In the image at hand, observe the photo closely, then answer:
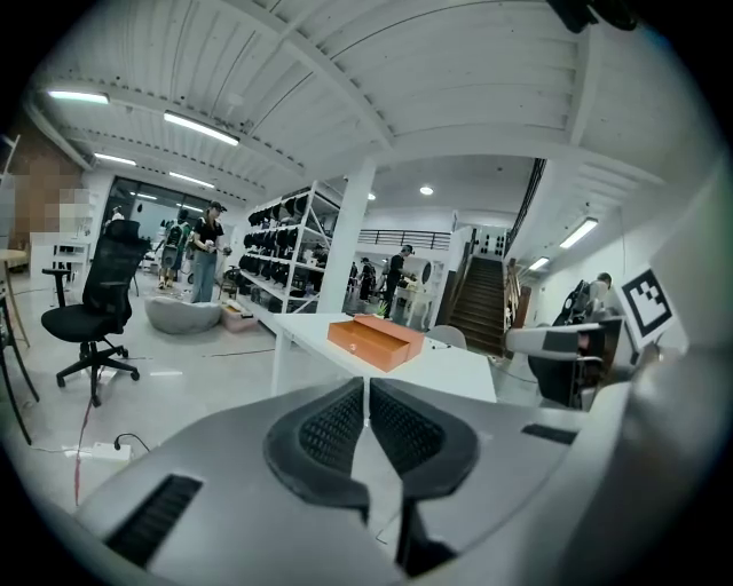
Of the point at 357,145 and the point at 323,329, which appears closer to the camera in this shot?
the point at 323,329

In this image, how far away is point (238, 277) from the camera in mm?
3047

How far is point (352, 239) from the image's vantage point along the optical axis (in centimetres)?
220.6

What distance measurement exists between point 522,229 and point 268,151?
5.59 metres

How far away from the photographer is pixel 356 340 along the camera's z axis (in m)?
0.49

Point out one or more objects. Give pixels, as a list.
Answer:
- box [375,342]

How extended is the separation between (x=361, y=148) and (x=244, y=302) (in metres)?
3.31

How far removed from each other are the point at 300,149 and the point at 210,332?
3.17m

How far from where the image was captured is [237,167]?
3.00 meters

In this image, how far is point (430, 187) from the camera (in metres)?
6.51

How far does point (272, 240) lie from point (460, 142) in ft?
8.87

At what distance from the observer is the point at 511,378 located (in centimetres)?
212.4

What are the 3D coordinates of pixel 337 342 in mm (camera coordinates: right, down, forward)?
(-92, 160, 538)

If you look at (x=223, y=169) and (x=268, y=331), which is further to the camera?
(x=223, y=169)

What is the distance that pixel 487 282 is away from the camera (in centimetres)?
500.5

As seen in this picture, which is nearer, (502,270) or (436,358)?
(436,358)

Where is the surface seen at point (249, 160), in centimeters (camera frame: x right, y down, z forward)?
(-251.3, -284.8, 275.5)

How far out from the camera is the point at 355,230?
221.5cm
